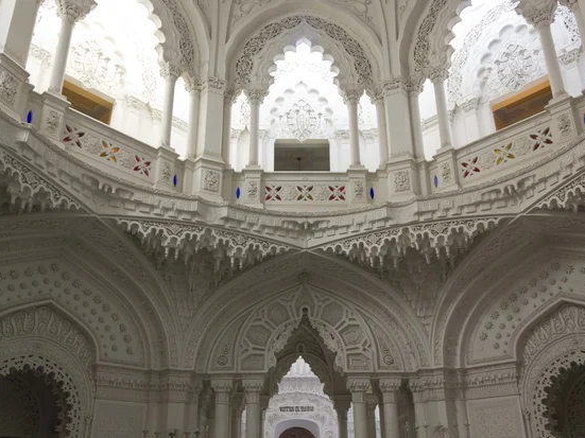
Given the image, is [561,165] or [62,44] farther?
[62,44]

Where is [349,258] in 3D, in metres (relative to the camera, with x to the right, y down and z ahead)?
(0.91, 0.62, 9.18)

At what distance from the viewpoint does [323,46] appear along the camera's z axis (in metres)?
11.1

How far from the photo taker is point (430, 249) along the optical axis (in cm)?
859

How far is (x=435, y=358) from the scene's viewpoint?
9091 mm

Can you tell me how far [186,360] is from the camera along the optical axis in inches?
361

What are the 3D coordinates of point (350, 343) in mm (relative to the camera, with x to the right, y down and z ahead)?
(971, 2065, 9606)

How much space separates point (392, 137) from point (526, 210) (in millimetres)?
2773

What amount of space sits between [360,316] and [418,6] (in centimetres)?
564

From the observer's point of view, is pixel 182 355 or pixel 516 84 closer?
pixel 182 355

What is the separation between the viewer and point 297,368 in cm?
1733

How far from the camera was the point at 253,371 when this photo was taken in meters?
9.44

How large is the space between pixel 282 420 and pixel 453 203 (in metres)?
10.9

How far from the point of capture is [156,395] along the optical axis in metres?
8.99

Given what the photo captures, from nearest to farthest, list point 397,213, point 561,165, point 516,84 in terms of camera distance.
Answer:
point 561,165 < point 397,213 < point 516,84

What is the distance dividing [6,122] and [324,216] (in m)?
4.63

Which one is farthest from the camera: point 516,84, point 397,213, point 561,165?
point 516,84

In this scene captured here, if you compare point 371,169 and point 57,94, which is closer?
point 57,94

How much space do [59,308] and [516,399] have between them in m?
6.81

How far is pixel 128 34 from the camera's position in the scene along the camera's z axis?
12637 millimetres

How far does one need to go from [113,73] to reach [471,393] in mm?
9468

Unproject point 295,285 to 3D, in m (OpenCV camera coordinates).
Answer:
(0.06, 1.15, 9.93)

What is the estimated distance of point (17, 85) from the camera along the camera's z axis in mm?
7422
